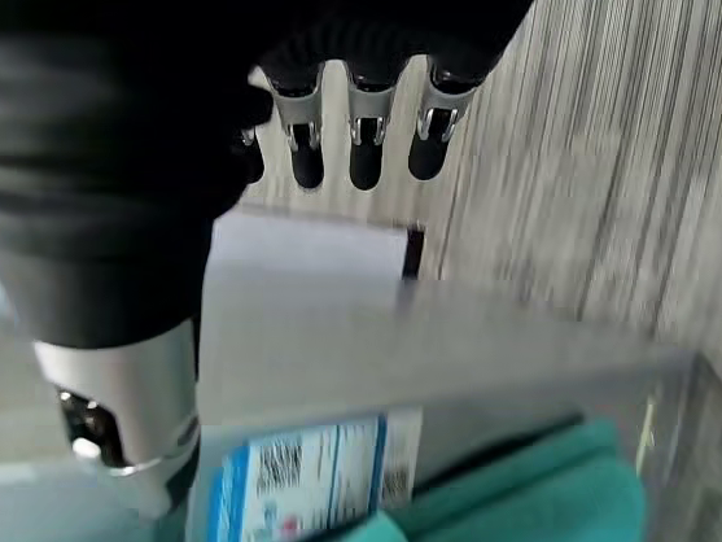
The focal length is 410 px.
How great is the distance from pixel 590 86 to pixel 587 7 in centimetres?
13.2

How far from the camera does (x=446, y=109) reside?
13.4 centimetres

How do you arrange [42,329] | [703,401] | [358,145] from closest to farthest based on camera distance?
[42,329] < [358,145] < [703,401]

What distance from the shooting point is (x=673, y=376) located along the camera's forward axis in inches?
22.89

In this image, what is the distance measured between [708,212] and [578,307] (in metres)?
0.205

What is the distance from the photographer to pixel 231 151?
0.207ft

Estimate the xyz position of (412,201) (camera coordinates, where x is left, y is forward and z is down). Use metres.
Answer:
(-0.121, 0.990, -0.165)

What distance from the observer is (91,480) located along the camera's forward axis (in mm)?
194

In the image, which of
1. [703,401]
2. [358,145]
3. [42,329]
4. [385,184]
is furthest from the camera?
[385,184]

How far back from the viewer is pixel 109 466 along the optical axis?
72 millimetres

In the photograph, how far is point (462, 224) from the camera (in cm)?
87.1

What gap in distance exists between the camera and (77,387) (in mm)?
65

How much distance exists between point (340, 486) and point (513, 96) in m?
0.761

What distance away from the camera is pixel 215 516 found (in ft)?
0.768

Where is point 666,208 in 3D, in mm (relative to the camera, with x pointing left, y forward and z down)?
(-419, 606, -86)

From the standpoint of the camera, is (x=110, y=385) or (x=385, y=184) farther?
(x=385, y=184)

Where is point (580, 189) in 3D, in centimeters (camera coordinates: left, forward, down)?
(-34.9, 69.7, -13.0)

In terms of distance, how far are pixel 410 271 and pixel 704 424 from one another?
0.542m

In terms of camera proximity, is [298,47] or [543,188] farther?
[543,188]

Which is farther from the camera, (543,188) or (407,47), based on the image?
(543,188)

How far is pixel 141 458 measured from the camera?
74 mm

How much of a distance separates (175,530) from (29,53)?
0.257 m
